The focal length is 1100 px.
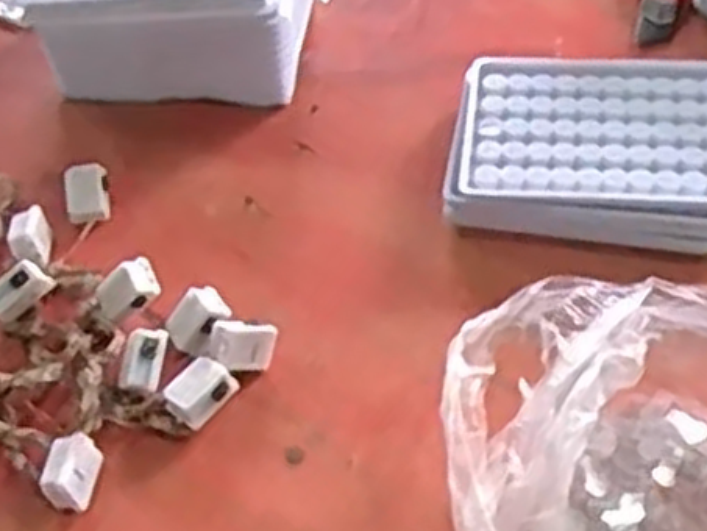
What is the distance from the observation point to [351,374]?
48.1 cm

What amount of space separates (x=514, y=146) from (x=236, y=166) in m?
0.143

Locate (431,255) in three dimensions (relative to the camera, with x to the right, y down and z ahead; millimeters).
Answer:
(37, -5, 520)

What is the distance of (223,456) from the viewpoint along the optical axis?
45.3 centimetres

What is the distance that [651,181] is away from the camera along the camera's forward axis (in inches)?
19.78

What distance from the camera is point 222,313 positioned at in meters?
0.479

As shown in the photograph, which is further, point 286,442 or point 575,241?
point 575,241

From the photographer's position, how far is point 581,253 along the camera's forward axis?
51.7 cm

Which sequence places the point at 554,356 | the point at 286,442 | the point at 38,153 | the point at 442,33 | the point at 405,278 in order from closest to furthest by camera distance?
the point at 554,356, the point at 286,442, the point at 405,278, the point at 38,153, the point at 442,33

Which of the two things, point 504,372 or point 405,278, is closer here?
point 504,372

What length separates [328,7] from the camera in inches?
25.31

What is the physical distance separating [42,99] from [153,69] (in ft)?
0.230

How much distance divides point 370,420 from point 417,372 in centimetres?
3.1

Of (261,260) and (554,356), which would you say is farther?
(261,260)

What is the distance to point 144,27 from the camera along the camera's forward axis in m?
0.556

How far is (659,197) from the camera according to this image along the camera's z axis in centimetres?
49.9

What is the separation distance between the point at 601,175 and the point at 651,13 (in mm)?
153

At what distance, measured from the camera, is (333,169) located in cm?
56.3

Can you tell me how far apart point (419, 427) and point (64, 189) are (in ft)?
0.693

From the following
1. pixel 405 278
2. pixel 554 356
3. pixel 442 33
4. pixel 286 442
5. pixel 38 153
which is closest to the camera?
pixel 554 356

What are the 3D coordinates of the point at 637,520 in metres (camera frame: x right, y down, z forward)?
(0.110, 0.099, 0.428)

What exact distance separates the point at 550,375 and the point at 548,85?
0.190 m

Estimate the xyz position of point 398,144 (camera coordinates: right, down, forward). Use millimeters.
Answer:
(24, -63, 572)
